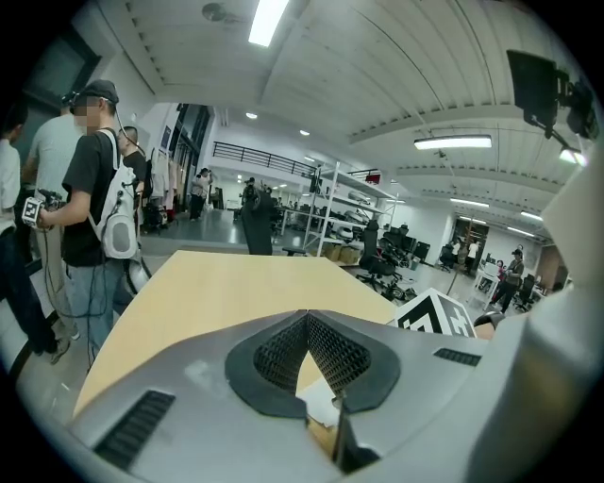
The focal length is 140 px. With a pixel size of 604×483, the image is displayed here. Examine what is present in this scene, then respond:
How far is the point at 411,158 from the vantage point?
2.590 metres

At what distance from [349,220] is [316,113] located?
2105 millimetres

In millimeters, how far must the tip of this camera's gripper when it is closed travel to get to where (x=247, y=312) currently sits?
392

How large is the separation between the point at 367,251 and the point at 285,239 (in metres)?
2.064

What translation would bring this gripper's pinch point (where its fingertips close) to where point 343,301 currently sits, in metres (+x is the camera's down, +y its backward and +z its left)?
(0.209, -0.474, -0.162)

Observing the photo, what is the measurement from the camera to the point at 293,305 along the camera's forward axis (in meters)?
0.503

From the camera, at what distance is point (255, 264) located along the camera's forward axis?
0.761m

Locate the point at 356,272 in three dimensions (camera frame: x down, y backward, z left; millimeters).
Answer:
(639, -2825, -1062)

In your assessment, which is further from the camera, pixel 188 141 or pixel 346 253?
pixel 188 141

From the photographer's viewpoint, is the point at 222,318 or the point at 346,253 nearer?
the point at 222,318

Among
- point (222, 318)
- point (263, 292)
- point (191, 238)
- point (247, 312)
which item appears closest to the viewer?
point (222, 318)

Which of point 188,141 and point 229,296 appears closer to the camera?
point 229,296

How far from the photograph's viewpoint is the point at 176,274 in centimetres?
45.6

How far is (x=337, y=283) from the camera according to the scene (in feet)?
2.425

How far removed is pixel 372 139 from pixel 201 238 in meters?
3.666

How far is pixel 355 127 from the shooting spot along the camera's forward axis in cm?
219.5

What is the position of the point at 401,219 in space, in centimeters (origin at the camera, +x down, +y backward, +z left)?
(-97.4, -560.1, -427.7)

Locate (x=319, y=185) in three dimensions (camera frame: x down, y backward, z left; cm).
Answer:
(-108.7, -266.0, -28.4)

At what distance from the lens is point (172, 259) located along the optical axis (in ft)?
1.787

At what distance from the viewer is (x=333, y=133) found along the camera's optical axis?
7.949ft

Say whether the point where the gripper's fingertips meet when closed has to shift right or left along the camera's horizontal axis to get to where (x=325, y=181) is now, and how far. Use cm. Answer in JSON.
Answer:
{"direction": "right", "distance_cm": 40.3}

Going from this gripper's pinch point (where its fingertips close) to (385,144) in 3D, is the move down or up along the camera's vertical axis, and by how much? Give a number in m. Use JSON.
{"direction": "up", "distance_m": 2.078}

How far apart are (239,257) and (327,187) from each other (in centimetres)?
236.1

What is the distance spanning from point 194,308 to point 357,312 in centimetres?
57.4

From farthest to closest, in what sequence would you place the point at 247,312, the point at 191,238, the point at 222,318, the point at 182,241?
1. the point at 191,238
2. the point at 182,241
3. the point at 247,312
4. the point at 222,318

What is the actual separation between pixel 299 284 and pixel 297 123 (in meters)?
2.673

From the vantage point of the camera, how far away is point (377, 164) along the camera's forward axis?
124.30 inches
